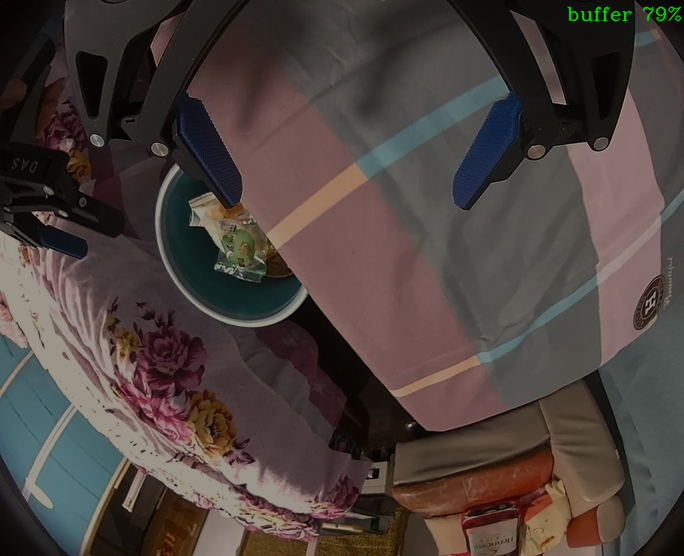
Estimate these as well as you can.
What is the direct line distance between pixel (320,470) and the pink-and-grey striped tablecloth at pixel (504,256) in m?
Approximately 0.571 metres
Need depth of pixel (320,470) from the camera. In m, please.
Approximately 0.475 metres
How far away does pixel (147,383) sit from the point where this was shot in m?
Approximately 0.284 metres
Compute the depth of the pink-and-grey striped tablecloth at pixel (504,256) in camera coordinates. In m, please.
Approximately 0.185 metres
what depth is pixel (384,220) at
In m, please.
Approximately 0.188 metres
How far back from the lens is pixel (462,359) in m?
Approximately 0.238 metres
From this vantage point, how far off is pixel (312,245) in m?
Approximately 0.206 metres
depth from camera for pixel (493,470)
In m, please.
Approximately 0.631 metres
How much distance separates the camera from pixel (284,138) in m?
Approximately 0.169 metres
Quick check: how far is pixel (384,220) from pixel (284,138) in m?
Approximately 0.097 metres
